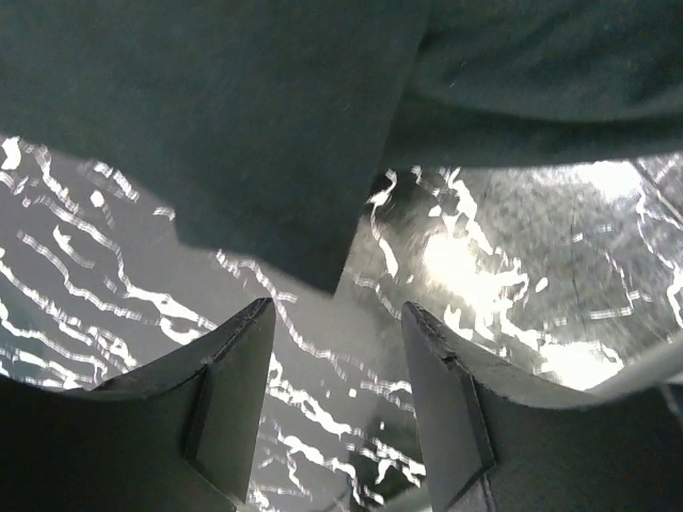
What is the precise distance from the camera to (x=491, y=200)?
18.0 cm

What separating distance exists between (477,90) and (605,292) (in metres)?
0.12

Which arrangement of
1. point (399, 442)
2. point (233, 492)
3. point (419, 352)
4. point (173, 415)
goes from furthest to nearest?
point (399, 442), point (419, 352), point (233, 492), point (173, 415)

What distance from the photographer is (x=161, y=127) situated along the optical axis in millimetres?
166

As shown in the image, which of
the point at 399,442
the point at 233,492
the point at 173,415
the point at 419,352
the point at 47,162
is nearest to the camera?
the point at 173,415

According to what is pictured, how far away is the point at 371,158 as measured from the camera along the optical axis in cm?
13.8

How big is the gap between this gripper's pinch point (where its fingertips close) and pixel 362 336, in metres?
0.08

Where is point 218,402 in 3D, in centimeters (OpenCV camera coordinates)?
(-2.6, 3.0, 8.6)

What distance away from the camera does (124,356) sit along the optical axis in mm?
262

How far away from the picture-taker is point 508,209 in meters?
0.18

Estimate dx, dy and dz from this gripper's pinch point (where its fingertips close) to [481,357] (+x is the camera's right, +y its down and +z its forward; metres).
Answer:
(0.033, 0.003, -0.055)

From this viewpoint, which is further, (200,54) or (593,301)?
(593,301)

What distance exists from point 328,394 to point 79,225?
0.17 metres

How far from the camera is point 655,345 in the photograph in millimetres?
198

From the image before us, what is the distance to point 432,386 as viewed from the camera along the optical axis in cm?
10.8

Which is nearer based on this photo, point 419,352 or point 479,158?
point 419,352

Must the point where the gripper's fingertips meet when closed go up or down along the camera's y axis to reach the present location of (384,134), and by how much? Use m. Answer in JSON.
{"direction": "up", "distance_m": 0.060}

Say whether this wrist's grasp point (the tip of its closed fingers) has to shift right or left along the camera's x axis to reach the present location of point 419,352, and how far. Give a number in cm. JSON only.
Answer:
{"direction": "right", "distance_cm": 2.5}

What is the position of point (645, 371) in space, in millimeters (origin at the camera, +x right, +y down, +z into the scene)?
(151, 56, 206)

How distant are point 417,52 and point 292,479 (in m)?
0.28

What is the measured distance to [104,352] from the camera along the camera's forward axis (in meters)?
0.26

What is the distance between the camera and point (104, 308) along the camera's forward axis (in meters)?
0.25

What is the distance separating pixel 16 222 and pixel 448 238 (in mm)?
234

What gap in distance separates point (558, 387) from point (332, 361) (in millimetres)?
167

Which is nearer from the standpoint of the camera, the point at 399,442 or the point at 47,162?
the point at 47,162

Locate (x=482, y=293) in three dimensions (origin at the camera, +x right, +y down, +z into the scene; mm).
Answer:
(68, 16, 201)

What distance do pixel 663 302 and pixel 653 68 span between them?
0.361 feet
